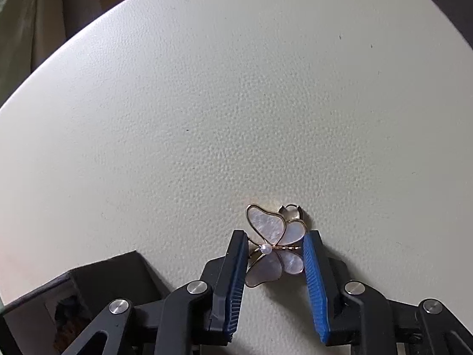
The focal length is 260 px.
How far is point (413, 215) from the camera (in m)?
0.130
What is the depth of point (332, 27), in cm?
14.4
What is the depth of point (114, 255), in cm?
12.2
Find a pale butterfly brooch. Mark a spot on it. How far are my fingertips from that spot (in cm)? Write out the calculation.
Where the fingertips would meet: at (273, 238), depth ~ 13.1 cm
Pale butterfly brooch: at (283, 228), depth ~ 12.6 cm
Ahead = object depth - fingertip depth = 12.6 - 13.1 = -0.5 cm
Right of the fingertips ~ 0.5 cm
Down from the fingertips ~ -0.6 cm
Straight-line distance = sqrt(ahead**2 + right**2 + down**2) = sqrt((-0.5)**2 + 0.5**2 + (-0.6)**2) = 0.9 cm
